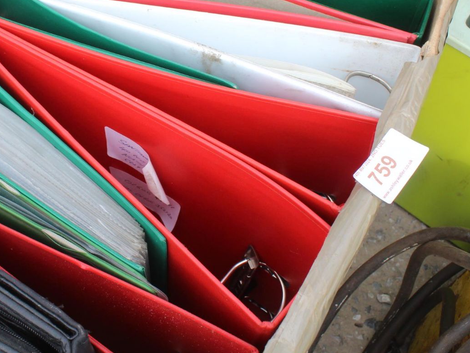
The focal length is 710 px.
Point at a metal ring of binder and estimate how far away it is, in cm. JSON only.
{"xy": [269, 272], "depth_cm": 65.7}
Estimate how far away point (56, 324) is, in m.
0.489
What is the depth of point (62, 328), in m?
0.488
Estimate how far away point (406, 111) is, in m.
0.534
